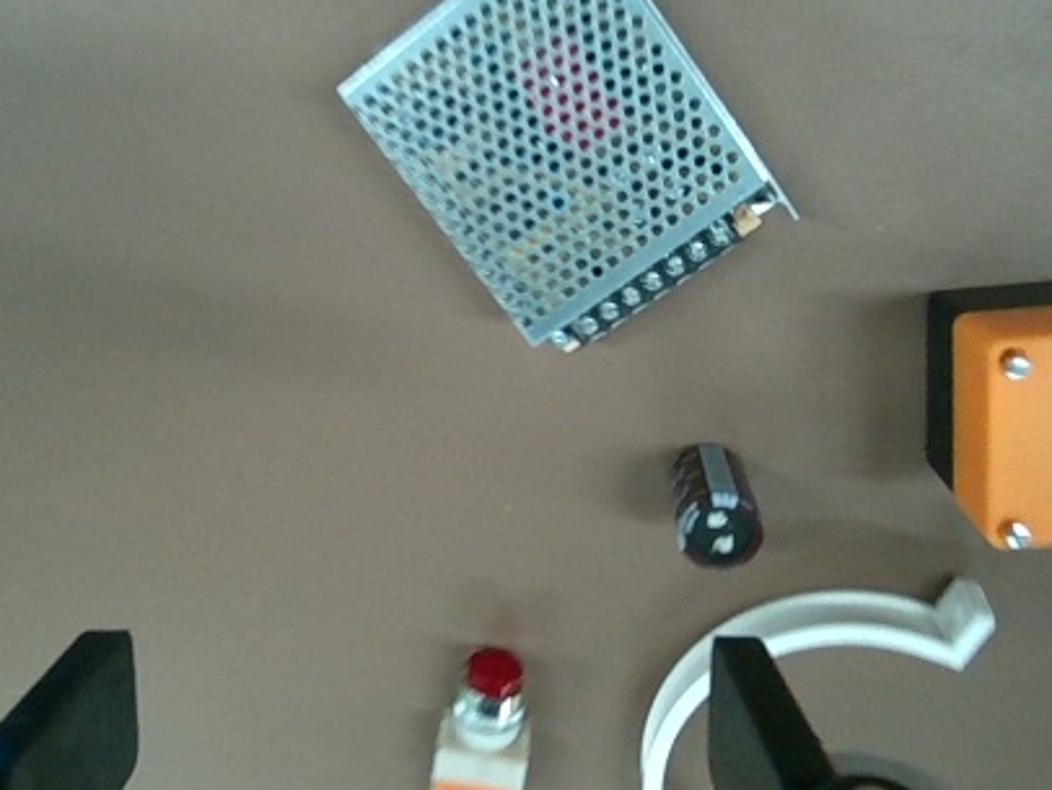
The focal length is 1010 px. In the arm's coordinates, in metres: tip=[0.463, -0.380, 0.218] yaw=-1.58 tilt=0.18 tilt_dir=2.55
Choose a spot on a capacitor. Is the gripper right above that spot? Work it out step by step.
Capacitor: pixel (716, 511)
Spot straight below the gripper: (515, 337)
Error right in the image: about 0.071 m
Error up in the image: about -0.049 m
Image right, in the arm's axes = (cos(yaw), sin(yaw)) = (cos(-1.58), sin(-1.58)) = (-0.009, -1.000)
Image up, in the arm's axes = (-sin(yaw), cos(yaw)) = (1.000, -0.009)
Move = error right * image right + error up * image up = 0.071 * (-0.009, -1.000) + (-0.049) * (1.000, -0.009) = (-0.050, -0.071) m
New position = tip + move = (0.463, -0.380) + (-0.050, -0.071) = (0.413, -0.451) m
Distance to move = sqrt((-0.050)^2 + (-0.071)^2) = 0.087 m
Lined up (within 0.02 m)? 0.087 >= 0.02, so no
